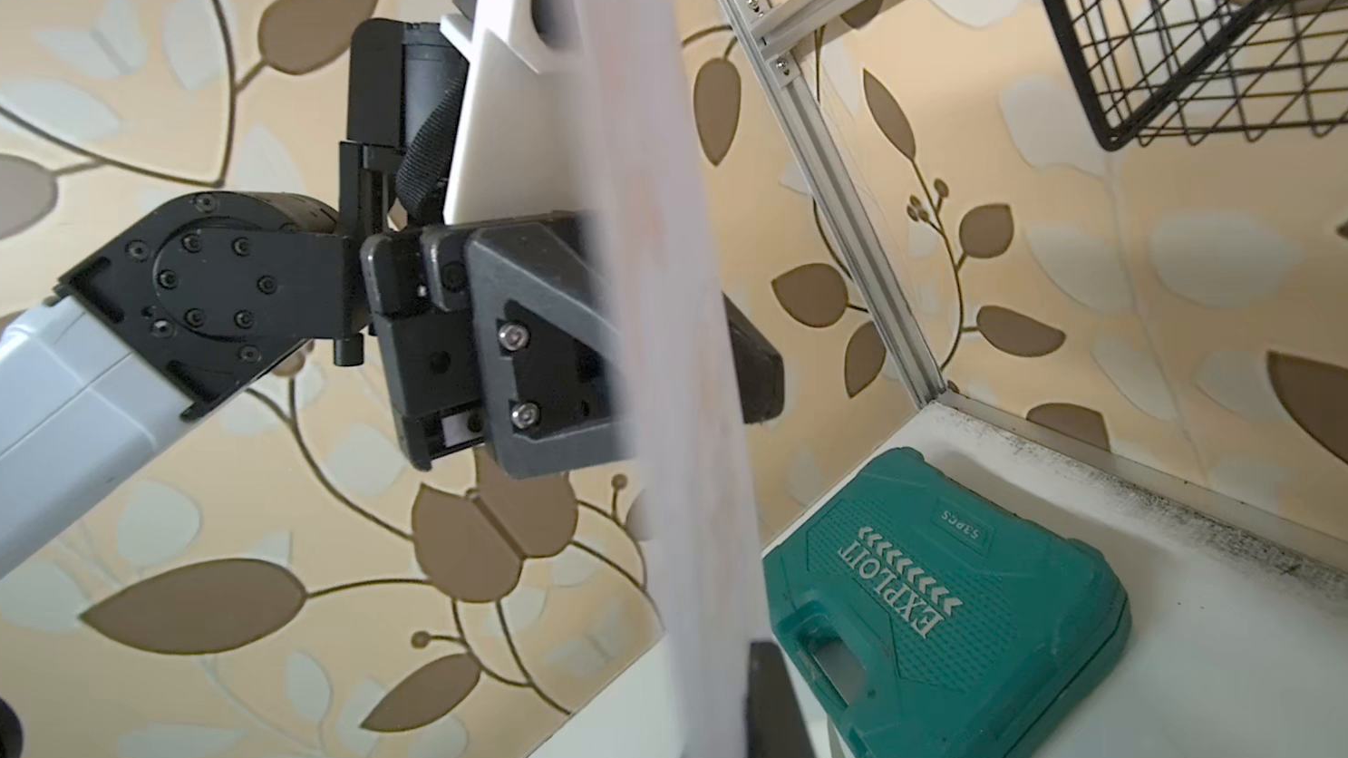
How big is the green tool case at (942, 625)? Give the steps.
Physical size ≈ 23.3 cm
Endpoints: (828, 501), (1045, 737)
Size in pixels = √((1045 − 828)² + (737 − 501)²) = 321 px
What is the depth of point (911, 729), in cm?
36.3
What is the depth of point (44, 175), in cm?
45.4
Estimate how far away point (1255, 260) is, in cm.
33.8
